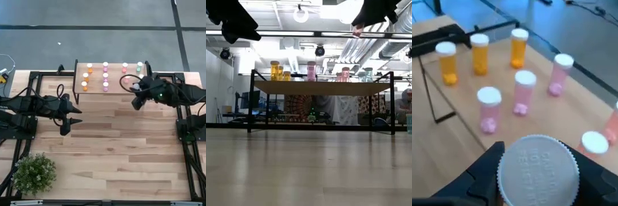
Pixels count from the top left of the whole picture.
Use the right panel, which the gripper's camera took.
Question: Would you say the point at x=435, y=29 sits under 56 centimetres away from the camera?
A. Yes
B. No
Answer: B.

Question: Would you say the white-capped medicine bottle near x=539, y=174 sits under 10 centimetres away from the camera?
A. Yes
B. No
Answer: A.

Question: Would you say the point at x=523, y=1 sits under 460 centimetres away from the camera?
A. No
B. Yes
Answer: B.

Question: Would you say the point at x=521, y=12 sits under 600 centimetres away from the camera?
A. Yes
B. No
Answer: A.

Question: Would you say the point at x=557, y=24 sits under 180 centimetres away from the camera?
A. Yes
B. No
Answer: B.

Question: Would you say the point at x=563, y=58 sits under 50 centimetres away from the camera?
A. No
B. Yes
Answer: B.

